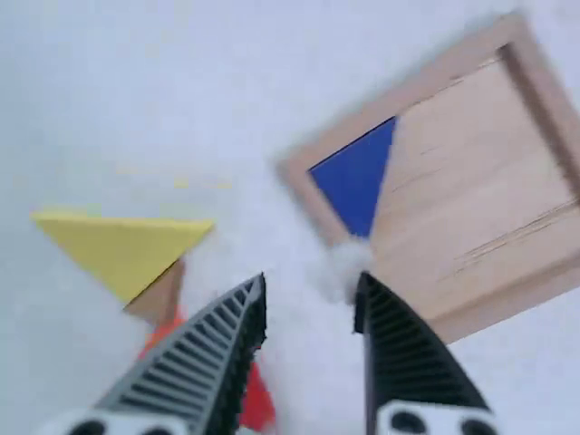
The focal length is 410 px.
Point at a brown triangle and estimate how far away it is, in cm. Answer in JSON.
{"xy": [154, 305], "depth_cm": 22.8}
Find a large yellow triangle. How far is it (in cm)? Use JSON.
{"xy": [125, 253], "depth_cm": 21.9}
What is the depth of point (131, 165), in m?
0.211
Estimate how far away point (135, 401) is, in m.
0.080
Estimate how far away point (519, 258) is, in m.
0.197
